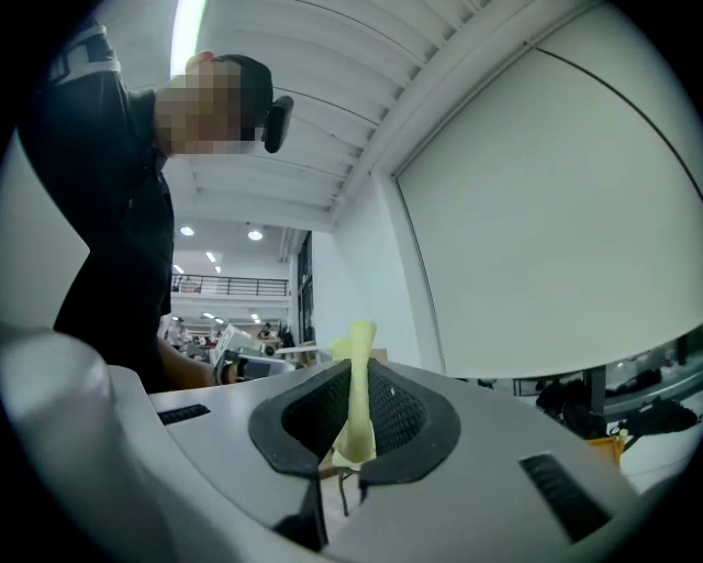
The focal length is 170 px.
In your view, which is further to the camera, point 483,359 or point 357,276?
point 357,276

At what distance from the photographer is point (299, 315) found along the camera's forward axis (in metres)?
5.915

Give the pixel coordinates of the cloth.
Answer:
(356, 414)

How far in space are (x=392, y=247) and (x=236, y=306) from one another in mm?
7033

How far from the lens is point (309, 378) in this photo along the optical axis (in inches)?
3.04

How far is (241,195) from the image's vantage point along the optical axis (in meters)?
1.805

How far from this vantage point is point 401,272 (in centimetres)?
111.9

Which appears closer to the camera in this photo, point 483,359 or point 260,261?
point 483,359

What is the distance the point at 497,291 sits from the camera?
28.94 inches

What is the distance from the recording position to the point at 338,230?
223.1cm

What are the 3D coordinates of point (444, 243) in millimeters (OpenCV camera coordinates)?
(587, -244, 1050)

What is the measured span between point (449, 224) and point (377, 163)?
0.993 m

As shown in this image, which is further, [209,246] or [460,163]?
[209,246]

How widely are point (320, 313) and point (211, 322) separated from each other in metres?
5.830

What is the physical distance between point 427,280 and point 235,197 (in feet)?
8.079

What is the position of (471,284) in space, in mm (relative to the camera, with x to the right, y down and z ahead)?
(668, 29, 870)

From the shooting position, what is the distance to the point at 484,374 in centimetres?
72.5

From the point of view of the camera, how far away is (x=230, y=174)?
1.459 metres
